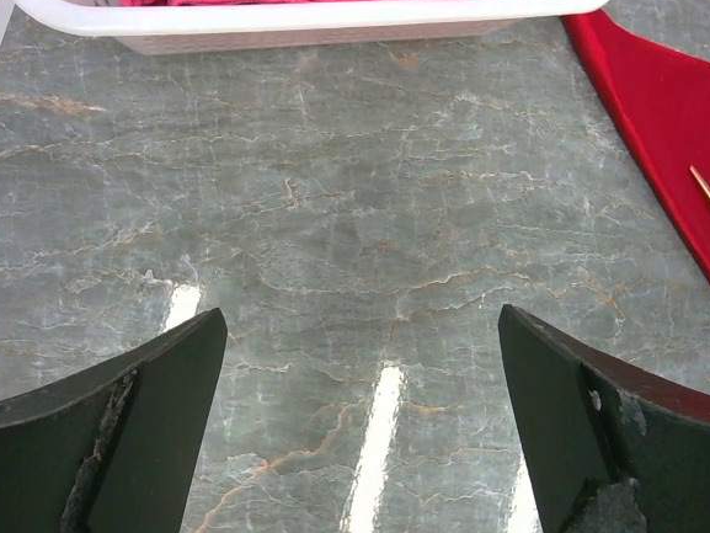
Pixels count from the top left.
point <559, 166> depth estimate	0.397 metres
distance from point <559, 166> to point <159, 329>	0.333 metres
point <159, 329> camera distance	0.319 metres
distance between point <234, 63> and point <272, 366>	0.215 metres
